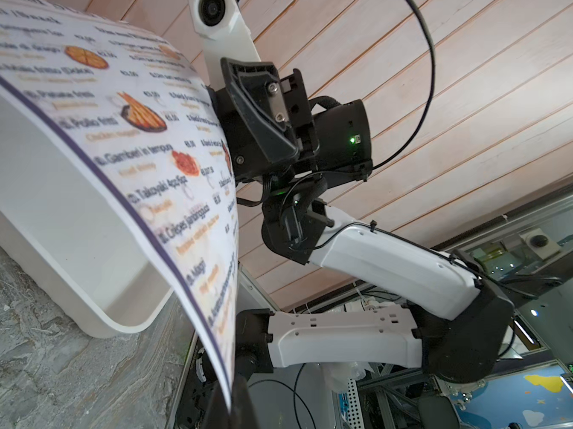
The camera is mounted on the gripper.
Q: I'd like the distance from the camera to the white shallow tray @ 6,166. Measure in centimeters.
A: 32.0 cm
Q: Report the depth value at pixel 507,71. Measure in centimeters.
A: 59.2 cm
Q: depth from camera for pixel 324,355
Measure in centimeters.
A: 41.6 cm
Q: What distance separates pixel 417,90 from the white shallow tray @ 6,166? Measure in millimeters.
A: 678 mm
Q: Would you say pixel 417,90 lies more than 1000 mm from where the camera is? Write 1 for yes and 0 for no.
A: 0
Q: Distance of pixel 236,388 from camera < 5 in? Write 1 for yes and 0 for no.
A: 1
